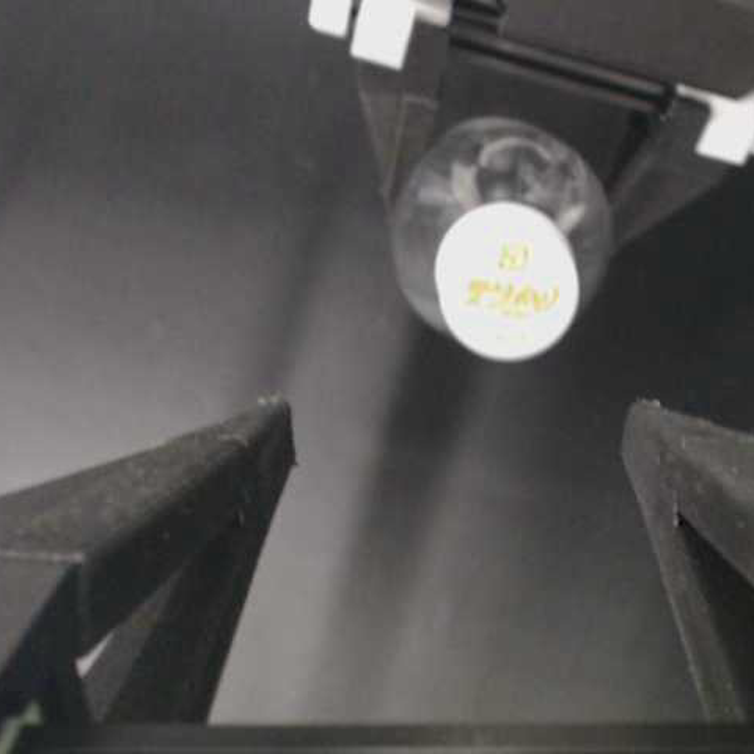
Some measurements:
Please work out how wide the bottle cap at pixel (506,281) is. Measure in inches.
1.2 inches

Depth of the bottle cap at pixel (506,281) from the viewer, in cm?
22.3 centimeters

